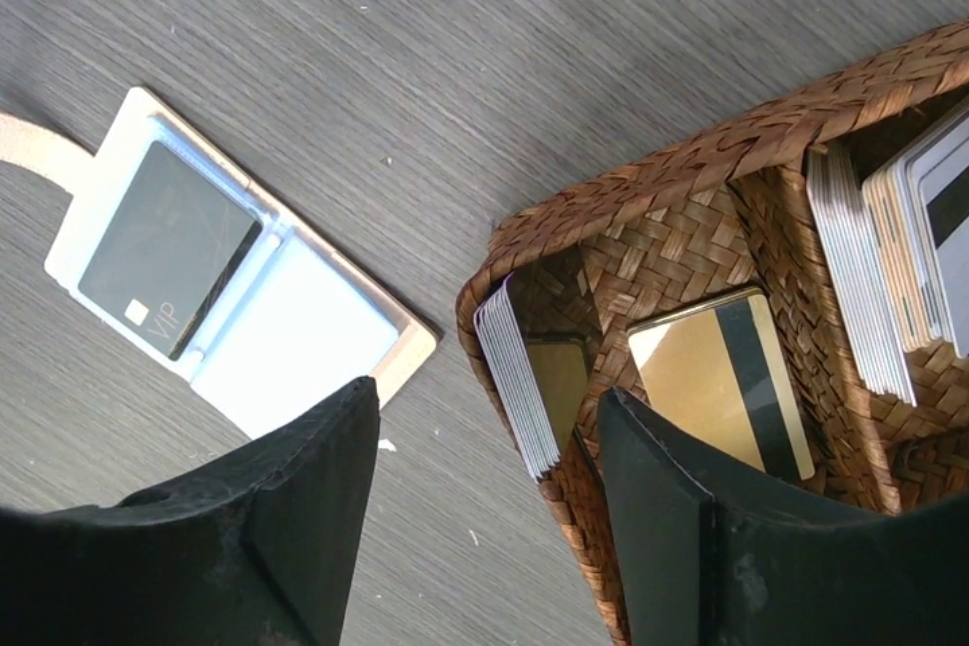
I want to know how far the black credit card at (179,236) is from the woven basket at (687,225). ~0.207 meters.
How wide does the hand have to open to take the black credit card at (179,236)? ~0.054 meters.
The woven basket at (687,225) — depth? ~0.221 meters.
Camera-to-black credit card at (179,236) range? ~0.243 meters.
